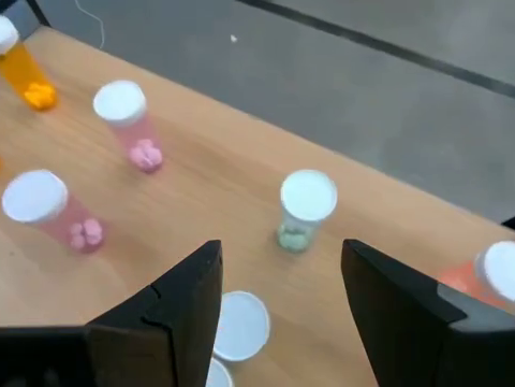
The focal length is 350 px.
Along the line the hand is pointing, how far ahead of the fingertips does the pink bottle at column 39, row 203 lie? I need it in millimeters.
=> Roughly 49 mm
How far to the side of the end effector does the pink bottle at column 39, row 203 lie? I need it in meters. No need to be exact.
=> Left by 0.11 m
